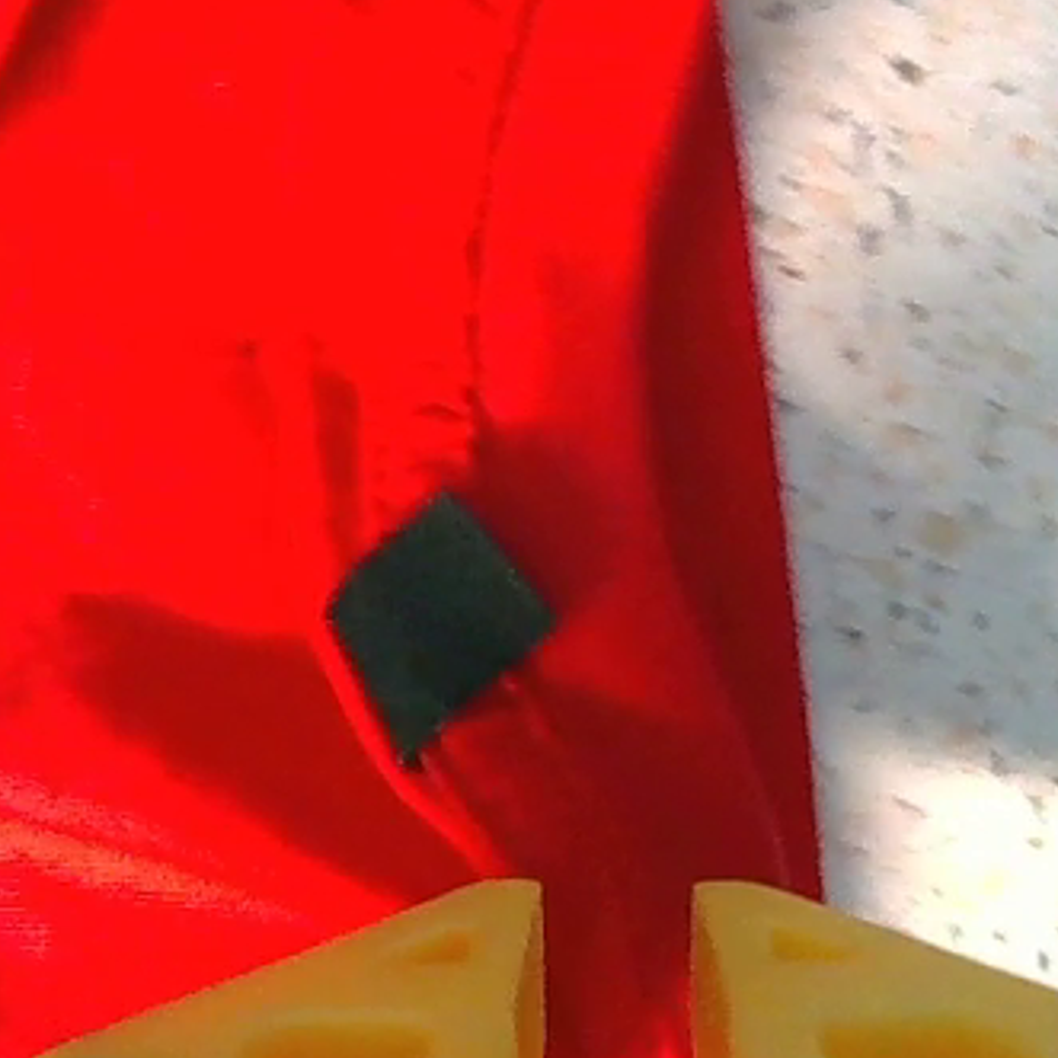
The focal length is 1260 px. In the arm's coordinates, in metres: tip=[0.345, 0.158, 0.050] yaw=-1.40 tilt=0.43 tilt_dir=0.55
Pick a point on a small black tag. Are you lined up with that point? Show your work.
Small black tag: at (439, 621)
Going straight down, the gripper lands at: (668, 813)
Error right in the picture ≈ -0.023 m
Error up in the picture ≈ 0.018 m
Picture right, in the arm's axes = (cos(yaw), sin(yaw)) = (cos(-1.40), sin(-1.40)) = (0.170, -0.985)
Picture up, in the arm's axes = (-sin(yaw), cos(yaw)) = (0.985, 0.170)
Move = error right × picture right + error up × picture up = -0.023 × (0.170, -0.985) + 0.018 × (0.985, 0.170) = (0.014, 0.026) m
Goal = tip + move = (0.345, 0.158) + (0.014, 0.026) = (0.359, 0.184) m
Length of the move = √(0.014² + 0.026²) = 0.030 m
Lined up (within 0.02 m)? 0.030 ≥ 0.02, so no
